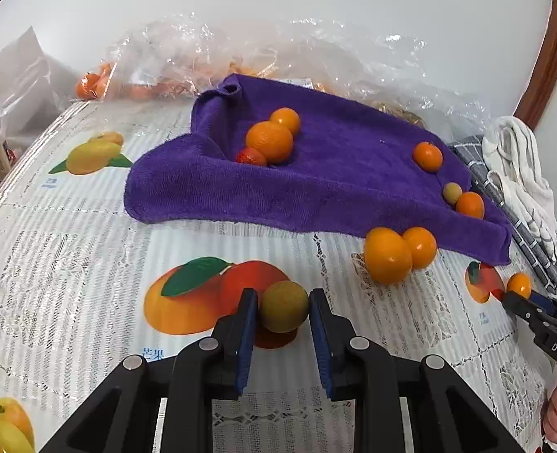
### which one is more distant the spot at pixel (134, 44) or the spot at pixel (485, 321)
the spot at pixel (134, 44)

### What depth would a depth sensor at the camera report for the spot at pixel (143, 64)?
23.0 centimetres

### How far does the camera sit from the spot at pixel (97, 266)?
11.7 centimetres

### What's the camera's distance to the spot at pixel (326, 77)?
31.6 centimetres

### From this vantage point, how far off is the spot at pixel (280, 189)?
15.2 centimetres

